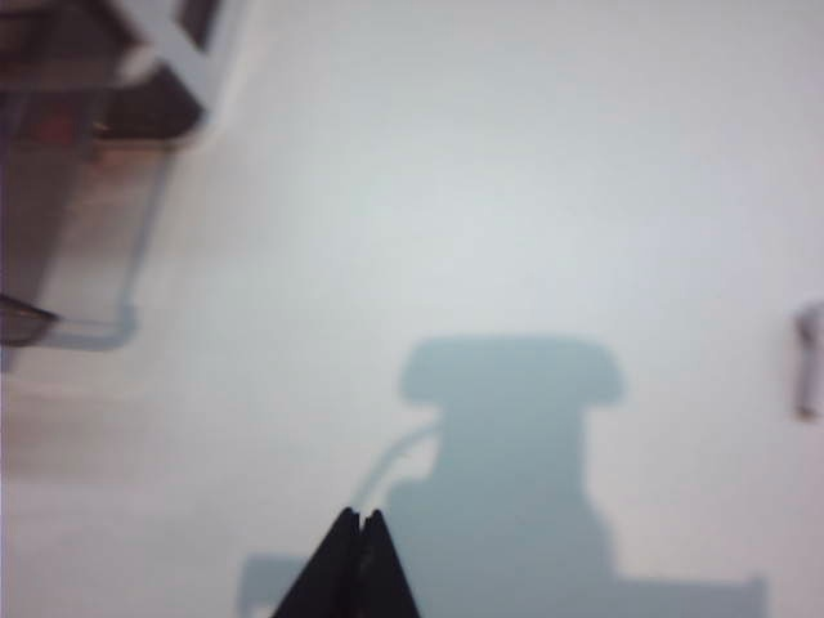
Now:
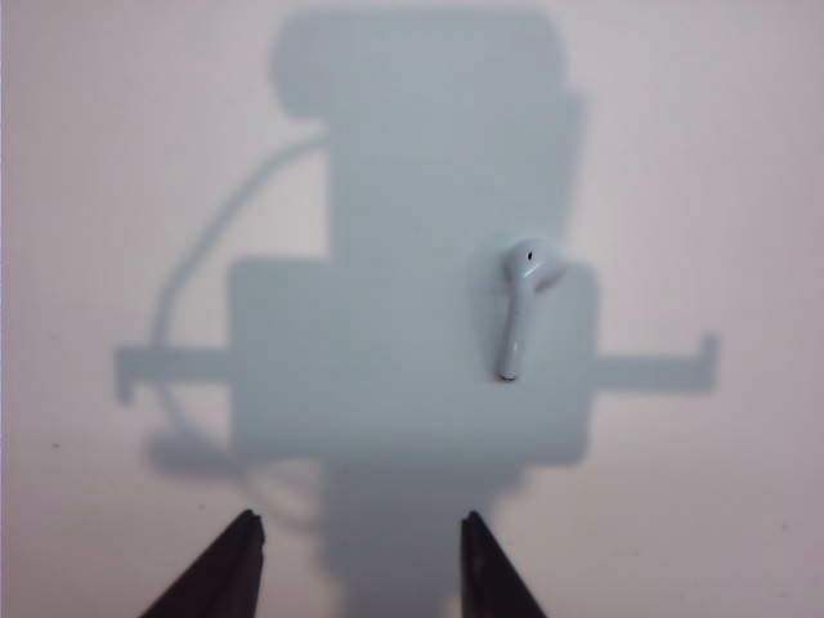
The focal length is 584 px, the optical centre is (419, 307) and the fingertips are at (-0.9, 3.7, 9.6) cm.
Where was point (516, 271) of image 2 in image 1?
[818, 331]
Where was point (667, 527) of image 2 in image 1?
out of view
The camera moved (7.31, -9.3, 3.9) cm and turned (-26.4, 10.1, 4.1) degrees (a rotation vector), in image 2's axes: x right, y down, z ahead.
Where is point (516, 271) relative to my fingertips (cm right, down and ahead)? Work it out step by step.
Match in image 1: (818, 331)
Lens distortion: small
Corrected for the turn = (818, 331) rotated by (26.4, -10.1, -4.1) degrees = (702, 32)
Disparity in y = 32 - 271 = -239 px
Pixels from centre = 32 - 307 = -275 px
Depth = (focal length * move down - pixels from centre * move ahead) / disparity = (584 * (-9.3) - (-275) * 3.9) / (-239) = (-5431.2 - (-1072.5)) / (-239) = -4358.7 / (-239) = 18.2 cm
Right of the camera = (x - centre x) * depth / focal length = (516 - 419) * 18.2 / 584 = 3.0 cm
Down from the camera = (y - centre y) * depth / focal length = (271 - 307) * 18.2 / 584 = -1.1 cm
From the fingertips = (right, down, depth) - fingertips = (3.0, -1.1, 18.2) - (-0.9, 3.7, 9.6) = (3.9, -4.8, 8.6) cm
Between the fingers? no
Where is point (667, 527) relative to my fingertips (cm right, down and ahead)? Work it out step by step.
Match in image 1: out of view, so can't triangulate
Depth ~ 19.3 cm
Right of the camera = (x - centre x) * depth / focal length = (667 - 419) * 19.3 / 584 = 8.2 cm
Down from the camera = (y - centre y) * depth / focal length = (527 - 307) * 19.3 / 584 = 7.3 cm
From the fingertips = (right, down, depth) - fingertips = (8.2, 7.3, 19.3) - (-0.9, 3.7, 9.6) = (9.1, 3.6, 9.7) cm
Between the fingers? no
